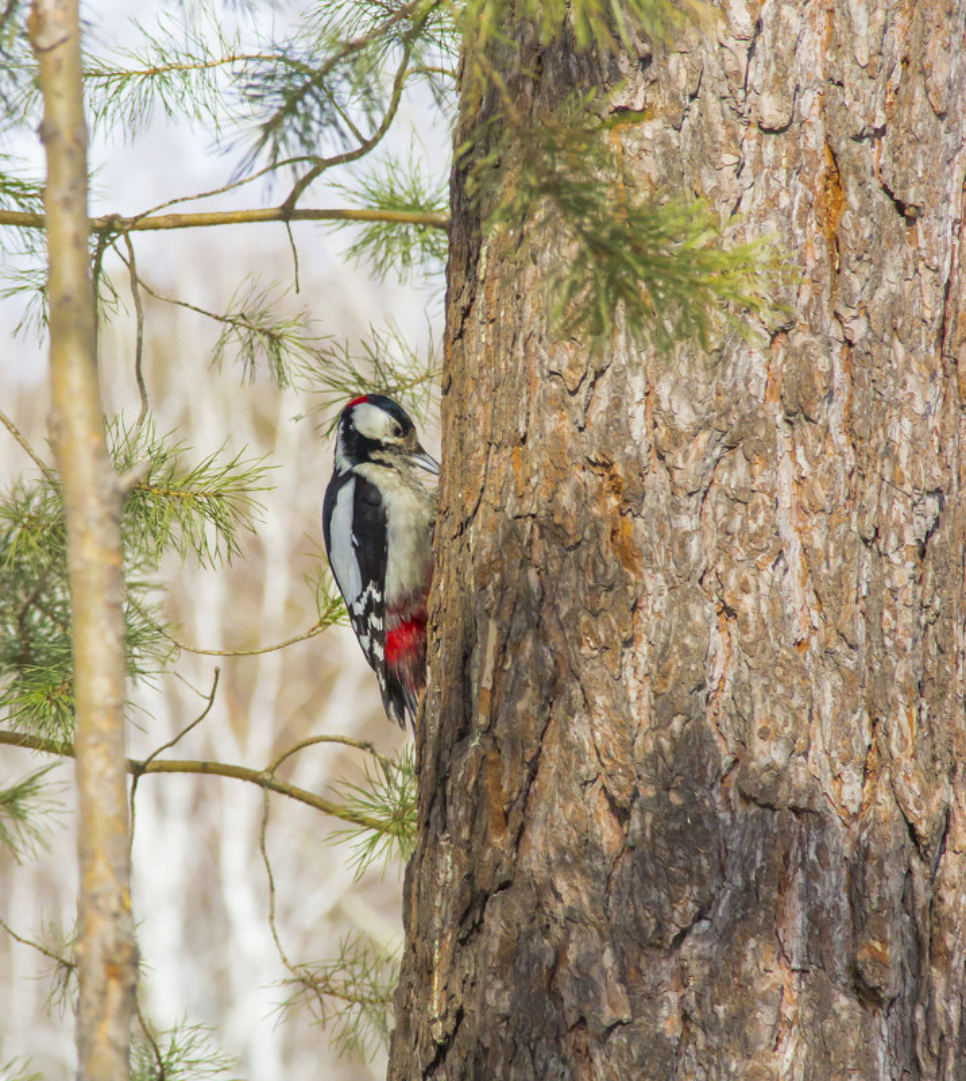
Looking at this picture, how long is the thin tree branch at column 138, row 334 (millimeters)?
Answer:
121 millimeters
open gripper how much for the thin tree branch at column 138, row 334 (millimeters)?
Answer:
5 millimeters
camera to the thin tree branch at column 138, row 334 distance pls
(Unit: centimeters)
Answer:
93.8 centimeters
